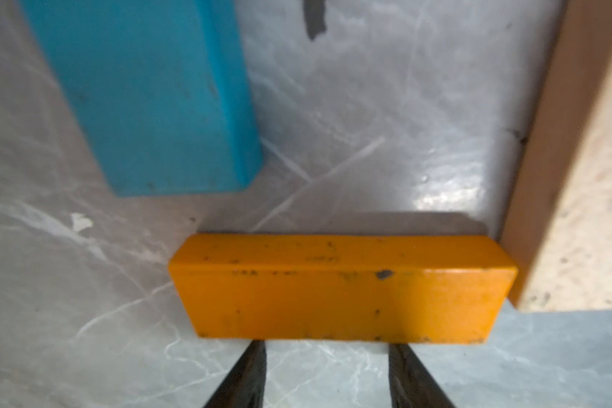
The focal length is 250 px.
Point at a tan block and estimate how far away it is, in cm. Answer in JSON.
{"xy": [593, 183], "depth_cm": 4.9}
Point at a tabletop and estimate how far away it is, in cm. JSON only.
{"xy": [385, 127], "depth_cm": 5.8}
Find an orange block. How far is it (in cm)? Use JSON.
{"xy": [339, 294], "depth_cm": 6.4}
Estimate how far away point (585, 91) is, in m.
0.044
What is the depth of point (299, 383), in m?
0.110
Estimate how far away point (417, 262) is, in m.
0.062
